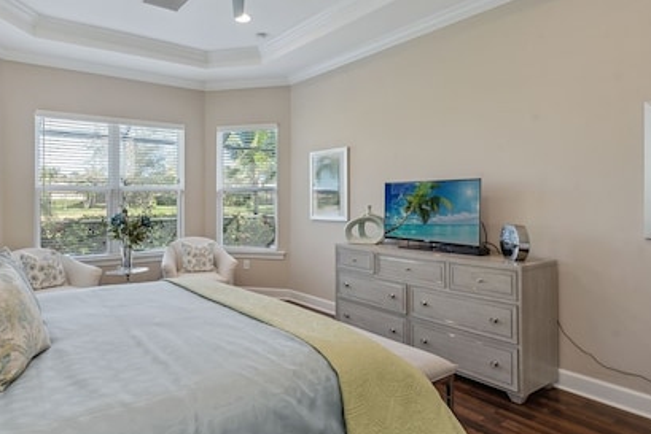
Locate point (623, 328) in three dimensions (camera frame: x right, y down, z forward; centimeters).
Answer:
(178, 68, 300)

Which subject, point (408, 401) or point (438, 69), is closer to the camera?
point (408, 401)

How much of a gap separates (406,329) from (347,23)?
2.64m

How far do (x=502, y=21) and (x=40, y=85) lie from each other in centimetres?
434

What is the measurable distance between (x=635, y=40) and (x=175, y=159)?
14.4ft

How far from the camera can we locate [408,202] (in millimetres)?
3840

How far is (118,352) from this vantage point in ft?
5.02

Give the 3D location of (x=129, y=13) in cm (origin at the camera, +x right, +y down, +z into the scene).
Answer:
(-179, -186, 353)

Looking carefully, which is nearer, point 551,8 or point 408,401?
point 408,401

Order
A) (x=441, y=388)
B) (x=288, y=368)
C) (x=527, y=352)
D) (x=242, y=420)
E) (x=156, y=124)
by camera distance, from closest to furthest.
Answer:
1. (x=242, y=420)
2. (x=288, y=368)
3. (x=441, y=388)
4. (x=527, y=352)
5. (x=156, y=124)

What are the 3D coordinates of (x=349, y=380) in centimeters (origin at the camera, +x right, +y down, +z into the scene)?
(7, 57, 155)

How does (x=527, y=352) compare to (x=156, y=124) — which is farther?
(x=156, y=124)

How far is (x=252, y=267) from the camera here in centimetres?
534

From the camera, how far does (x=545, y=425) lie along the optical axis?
8.98ft

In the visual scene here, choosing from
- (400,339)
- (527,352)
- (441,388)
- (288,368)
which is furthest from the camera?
(400,339)

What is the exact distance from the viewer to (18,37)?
3427 millimetres

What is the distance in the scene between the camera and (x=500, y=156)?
11.5 ft

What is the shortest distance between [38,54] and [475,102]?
4197mm

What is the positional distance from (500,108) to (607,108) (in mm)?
676

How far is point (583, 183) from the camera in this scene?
123 inches

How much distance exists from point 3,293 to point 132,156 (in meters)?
3.70

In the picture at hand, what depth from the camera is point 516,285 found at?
2.93 m

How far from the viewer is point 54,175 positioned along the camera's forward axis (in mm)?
4142
